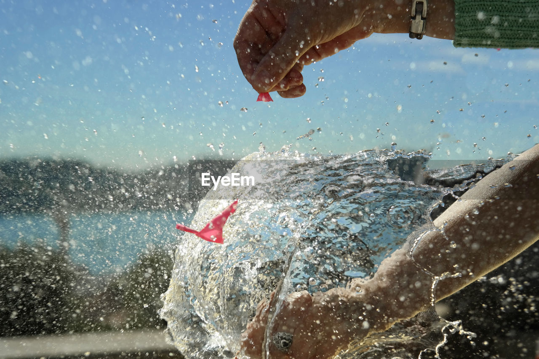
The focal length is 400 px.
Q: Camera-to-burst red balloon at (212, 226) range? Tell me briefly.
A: Depth: 379 millimeters.
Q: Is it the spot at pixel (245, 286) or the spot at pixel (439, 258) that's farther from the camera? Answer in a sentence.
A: The farther one is the spot at pixel (245, 286).
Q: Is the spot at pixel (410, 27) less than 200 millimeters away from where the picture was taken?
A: No.
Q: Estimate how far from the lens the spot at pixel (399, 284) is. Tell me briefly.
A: 276 millimeters or so.
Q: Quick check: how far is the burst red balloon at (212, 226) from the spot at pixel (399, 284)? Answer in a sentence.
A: I get 178 millimeters.
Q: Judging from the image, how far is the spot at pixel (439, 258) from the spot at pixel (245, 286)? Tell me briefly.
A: Straight line: 174 millimeters.
